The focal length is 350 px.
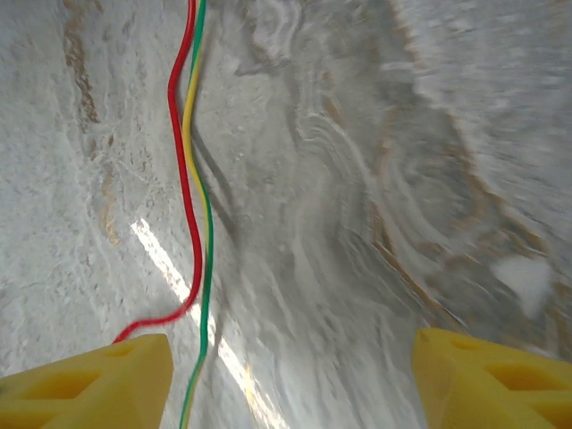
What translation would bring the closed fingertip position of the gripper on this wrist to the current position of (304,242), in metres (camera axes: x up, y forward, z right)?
(0.025, 0.044, 0.006)

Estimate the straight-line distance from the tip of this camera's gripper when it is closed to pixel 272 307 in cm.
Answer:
4.6

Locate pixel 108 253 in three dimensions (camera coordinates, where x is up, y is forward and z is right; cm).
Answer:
(-1.7, 15.1, -7.8)

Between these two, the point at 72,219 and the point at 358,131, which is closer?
the point at 358,131

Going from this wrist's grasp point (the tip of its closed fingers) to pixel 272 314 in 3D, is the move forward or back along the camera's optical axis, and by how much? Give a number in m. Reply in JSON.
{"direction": "forward", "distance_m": 0.046}

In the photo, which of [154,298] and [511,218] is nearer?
[511,218]

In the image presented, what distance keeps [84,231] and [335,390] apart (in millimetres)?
125

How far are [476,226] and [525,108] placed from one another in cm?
4.6

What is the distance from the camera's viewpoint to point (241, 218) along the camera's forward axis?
0.141 metres

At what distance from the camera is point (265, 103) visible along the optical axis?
0.459ft

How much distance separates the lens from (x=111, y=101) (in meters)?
0.151

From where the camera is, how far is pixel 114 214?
0.151 metres

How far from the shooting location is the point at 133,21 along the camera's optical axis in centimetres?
15.0

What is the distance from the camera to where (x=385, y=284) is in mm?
132

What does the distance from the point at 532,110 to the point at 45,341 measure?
8.71 inches

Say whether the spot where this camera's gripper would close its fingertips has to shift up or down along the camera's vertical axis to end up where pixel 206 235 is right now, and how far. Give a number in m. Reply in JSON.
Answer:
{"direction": "up", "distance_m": 0.027}

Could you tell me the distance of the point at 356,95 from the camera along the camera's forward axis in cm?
13.4

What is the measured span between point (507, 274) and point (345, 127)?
8.0 cm

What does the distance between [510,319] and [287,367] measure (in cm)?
8.5

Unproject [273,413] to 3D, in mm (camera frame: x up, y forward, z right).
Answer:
(-79, 139, -6)

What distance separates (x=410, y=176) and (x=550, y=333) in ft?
0.243

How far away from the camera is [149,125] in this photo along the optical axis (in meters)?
0.148

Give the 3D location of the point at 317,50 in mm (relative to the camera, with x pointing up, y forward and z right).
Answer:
(65, 137, 12)

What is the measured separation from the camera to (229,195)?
0.467ft

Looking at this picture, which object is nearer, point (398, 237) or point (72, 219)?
point (398, 237)
